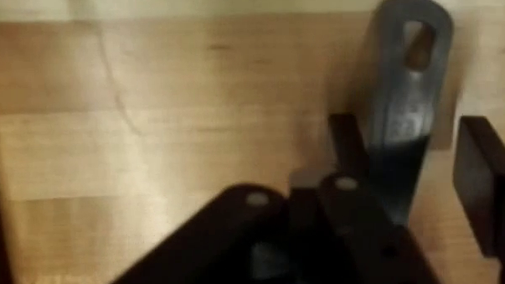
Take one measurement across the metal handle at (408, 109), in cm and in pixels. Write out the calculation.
Physical span ≈ 1.9 cm
Endpoints: (365, 101), (435, 114)
Span in pixels = sqrt((435 - 365)^2 + (114 - 101)^2) = 71 px
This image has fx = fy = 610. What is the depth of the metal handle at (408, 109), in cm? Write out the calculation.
Distance from the camera = focal length * physical span / span in pixels = 610 * 1.9 / 71 = 16.3 cm
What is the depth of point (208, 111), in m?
0.17
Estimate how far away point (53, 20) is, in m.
0.16
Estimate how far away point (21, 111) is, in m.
0.17
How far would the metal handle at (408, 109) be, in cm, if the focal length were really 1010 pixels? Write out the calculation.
Distance from the camera = focal length * physical span / span in pixels = 1010 * 1.9 / 71 = 27.0 cm
